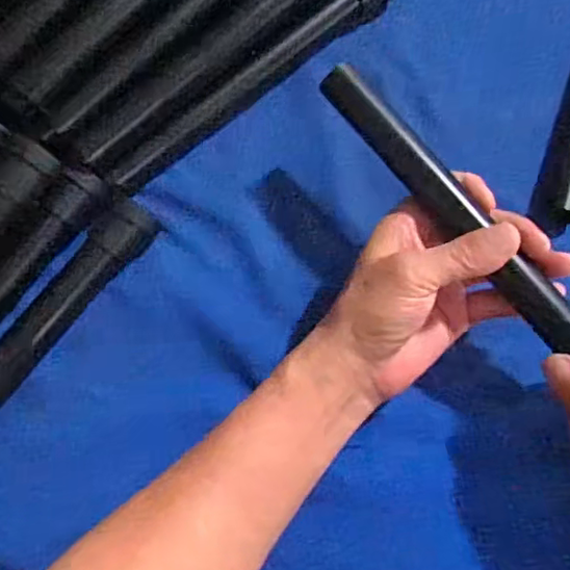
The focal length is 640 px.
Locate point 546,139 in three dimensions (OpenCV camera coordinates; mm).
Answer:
(183, -101, 434)

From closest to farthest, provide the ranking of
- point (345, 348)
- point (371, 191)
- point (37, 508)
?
point (345, 348), point (37, 508), point (371, 191)

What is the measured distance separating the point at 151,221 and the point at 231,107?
0.303 feet

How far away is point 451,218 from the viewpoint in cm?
35.5

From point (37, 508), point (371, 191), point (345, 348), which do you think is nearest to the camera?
point (345, 348)

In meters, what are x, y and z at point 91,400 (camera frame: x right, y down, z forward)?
(-0.116, 0.069, 0.394)

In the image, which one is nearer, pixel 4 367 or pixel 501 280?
pixel 501 280

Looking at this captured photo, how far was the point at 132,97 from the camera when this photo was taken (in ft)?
1.31

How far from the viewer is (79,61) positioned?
15.46 inches

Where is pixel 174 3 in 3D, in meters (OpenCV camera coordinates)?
(-0.069, -0.177, 0.400)

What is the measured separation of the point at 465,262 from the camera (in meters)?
0.33

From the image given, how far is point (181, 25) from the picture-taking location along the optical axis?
1.316ft

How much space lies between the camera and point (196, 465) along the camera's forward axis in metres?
0.35

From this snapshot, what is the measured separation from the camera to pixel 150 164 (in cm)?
40.8

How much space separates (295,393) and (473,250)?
4.80 inches

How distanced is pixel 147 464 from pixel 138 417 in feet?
0.09

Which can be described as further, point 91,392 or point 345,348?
point 91,392

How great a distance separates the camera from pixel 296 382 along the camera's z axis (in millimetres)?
349

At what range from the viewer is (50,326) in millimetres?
396

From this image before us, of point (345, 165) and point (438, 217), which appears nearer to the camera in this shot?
point (438, 217)

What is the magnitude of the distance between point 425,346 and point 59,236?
0.751ft

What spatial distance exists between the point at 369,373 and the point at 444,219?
0.10 meters

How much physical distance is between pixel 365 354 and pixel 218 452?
0.09m
